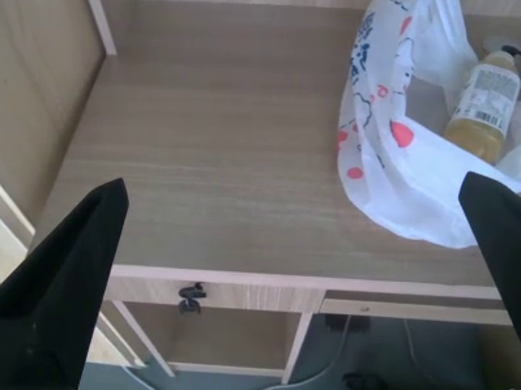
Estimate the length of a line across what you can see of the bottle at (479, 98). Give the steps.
Real size ~ 6.0 cm
Opposite edges: (462, 91), (511, 113)
Size in the image = sqrt((511 - 462)**2 + (113 - 91)**2) = 54 px
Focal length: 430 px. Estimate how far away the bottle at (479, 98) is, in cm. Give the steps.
Distance from the camera = focal length * real size / size in the image = 430 * 6.0 / 54 = 47.8 cm
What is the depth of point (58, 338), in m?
0.09
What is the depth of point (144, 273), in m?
0.45
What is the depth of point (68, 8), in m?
0.52
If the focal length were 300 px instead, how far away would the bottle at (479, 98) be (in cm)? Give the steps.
Distance from the camera = focal length * real size / size in the image = 300 * 6.0 / 54 = 33.3 cm
